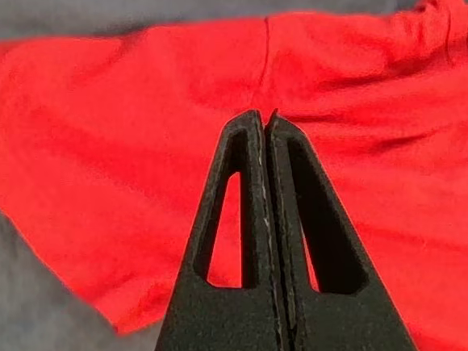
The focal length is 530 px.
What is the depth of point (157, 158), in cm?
23.9
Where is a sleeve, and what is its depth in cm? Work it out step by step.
Location: (84, 117)
Endpoints: (86, 37), (114, 326)
Apparent size = sqrt((114 - 86)**2 + (326 - 37)**2) = 290 px
Actual size ~ 13.1 cm
Distance from the camera = focal length * actual size / apparent size = 530 * 13.1 / 290 = 23.9 cm
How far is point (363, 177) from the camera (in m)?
0.27
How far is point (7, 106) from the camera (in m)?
0.23
